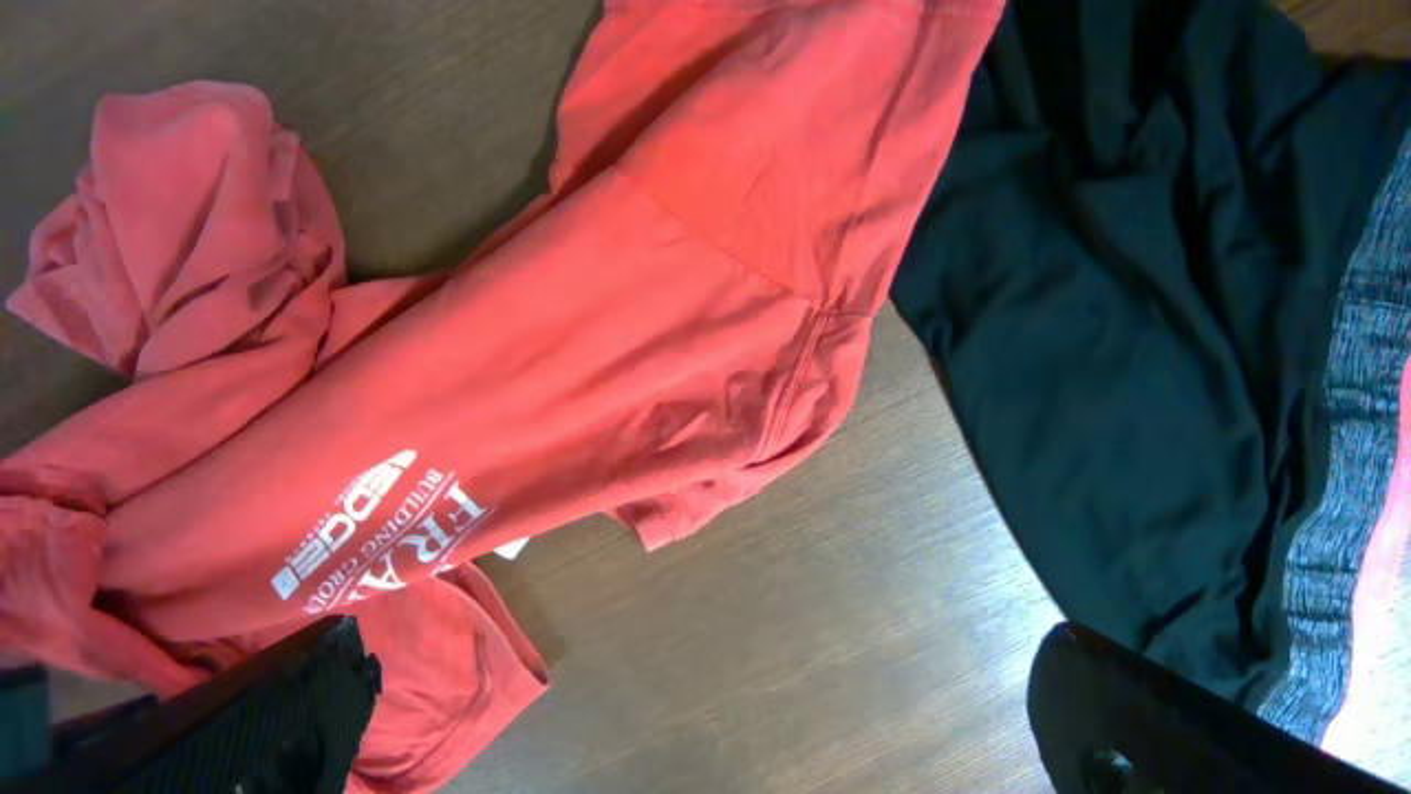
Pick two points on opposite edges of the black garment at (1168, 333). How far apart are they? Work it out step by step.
Real span ≈ 19.4 cm
Opposite edges: (901, 273), (1324, 369)
Span in the image = sqrt((1324 - 901)^2 + (369 - 273)^2) = 434 px
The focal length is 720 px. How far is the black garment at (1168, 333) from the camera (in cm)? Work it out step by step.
Distance from the camera = focal length * real span / span in the image = 720 * 19.4 / 434 = 32.2 cm
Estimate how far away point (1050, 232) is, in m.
0.331
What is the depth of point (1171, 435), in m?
0.339
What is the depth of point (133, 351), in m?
0.342
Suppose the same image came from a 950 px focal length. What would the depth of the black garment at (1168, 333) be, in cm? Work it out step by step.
Distance from the camera = focal length * real span / span in the image = 950 * 19.4 / 434 = 42.5 cm
